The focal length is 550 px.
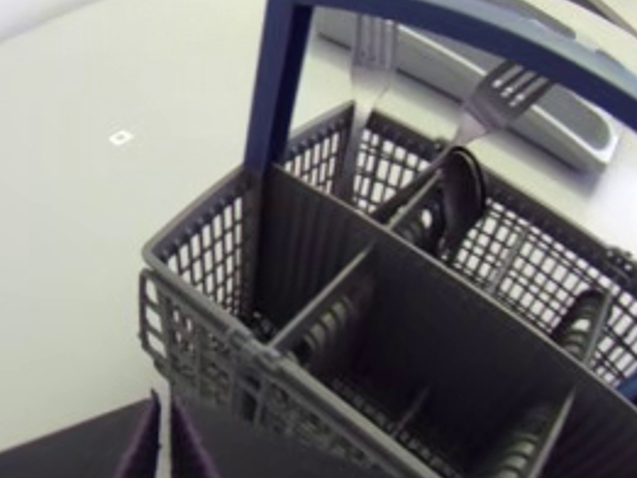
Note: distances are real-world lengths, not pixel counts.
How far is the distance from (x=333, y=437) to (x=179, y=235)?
0.316 ft

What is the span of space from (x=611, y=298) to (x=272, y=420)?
168 mm

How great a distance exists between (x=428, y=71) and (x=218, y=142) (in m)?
0.23

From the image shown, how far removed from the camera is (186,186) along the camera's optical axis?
0.40m

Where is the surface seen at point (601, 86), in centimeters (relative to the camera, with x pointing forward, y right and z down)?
(12.8, 7.7, -3.9)

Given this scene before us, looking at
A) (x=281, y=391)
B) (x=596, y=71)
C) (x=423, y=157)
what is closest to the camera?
(x=596, y=71)

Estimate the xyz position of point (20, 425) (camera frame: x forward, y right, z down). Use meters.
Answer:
(0.249, -0.153, 0.100)

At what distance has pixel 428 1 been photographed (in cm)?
14.7

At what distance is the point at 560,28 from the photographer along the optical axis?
2.143 ft

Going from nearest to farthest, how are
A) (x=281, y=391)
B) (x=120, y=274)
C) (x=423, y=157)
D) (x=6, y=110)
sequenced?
(x=281, y=391), (x=423, y=157), (x=120, y=274), (x=6, y=110)

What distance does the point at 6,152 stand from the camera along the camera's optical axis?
1.306 ft

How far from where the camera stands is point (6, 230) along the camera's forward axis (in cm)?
34.0

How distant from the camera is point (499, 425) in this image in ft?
0.75

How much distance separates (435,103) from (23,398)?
0.44 m

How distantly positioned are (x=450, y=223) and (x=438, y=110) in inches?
11.35

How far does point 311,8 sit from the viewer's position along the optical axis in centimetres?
18.4

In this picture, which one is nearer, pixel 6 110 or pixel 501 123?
pixel 501 123

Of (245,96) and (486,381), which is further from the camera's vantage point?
(245,96)

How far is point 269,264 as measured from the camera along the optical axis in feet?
0.87

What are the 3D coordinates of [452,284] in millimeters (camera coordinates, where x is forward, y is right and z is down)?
(210, 53, 17)

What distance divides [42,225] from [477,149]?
1.201 ft

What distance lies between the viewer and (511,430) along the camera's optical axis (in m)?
0.20

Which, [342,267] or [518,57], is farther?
[342,267]
